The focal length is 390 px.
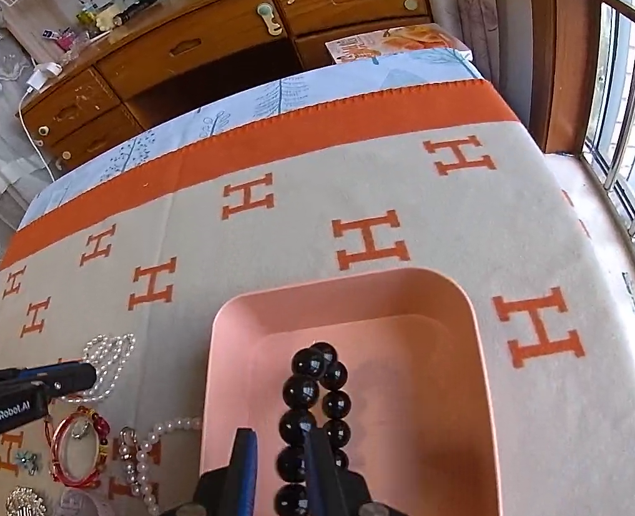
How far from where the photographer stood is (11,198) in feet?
3.269

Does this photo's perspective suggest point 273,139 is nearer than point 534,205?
No

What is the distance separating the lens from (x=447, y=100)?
1.074ft

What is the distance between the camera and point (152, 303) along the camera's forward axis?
10.91 inches

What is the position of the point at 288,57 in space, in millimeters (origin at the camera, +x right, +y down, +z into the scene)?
(-59, -521, 884)

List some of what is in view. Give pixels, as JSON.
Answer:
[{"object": "black beads", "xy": [310, 404]}, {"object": "tray", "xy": [481, 347]}]

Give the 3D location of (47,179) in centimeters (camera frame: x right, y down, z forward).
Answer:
(-91.7, -33.0, 107.8)

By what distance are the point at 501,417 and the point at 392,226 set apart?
140 millimetres

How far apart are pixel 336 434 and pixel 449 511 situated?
0.224 feet

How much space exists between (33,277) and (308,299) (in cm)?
37.7

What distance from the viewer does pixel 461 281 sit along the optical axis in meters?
0.218

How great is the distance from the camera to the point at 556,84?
0.592 meters

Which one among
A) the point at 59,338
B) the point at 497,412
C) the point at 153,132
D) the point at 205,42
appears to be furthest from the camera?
the point at 205,42

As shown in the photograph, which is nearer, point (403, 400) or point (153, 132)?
point (403, 400)

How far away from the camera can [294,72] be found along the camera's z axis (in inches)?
36.40

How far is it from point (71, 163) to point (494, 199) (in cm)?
125.3

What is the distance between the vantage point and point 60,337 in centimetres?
29.3

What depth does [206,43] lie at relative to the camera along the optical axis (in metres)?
0.821
